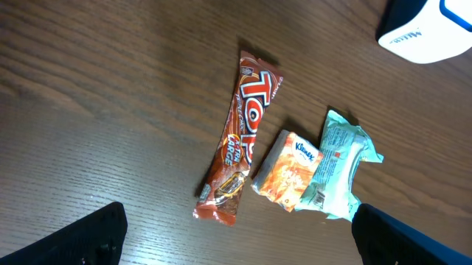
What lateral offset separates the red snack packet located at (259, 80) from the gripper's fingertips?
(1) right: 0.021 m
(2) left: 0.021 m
(1)
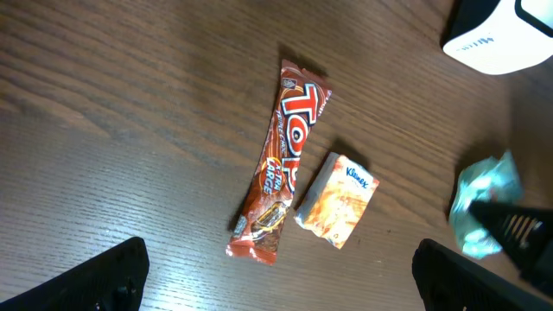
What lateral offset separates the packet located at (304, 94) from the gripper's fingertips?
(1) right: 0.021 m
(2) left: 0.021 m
(1)
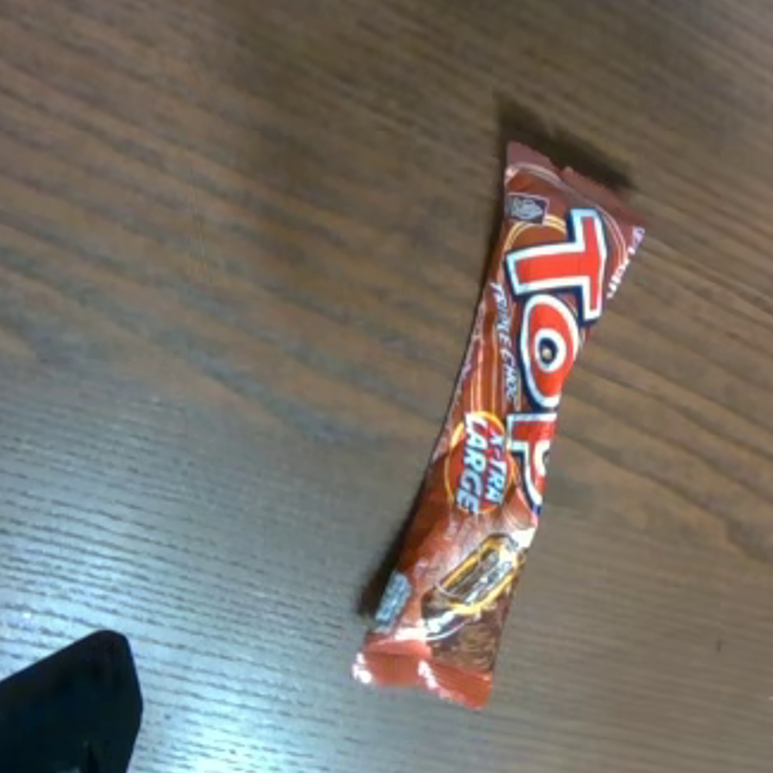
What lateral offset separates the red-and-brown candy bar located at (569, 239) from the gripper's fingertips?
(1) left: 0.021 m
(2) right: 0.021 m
(2)
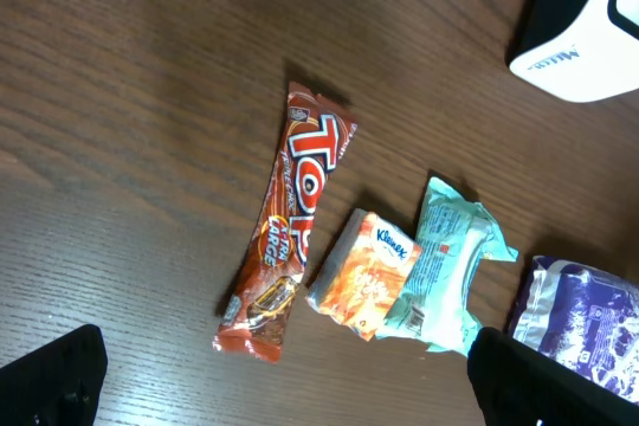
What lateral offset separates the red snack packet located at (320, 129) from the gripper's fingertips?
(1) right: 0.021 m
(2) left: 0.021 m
(1)
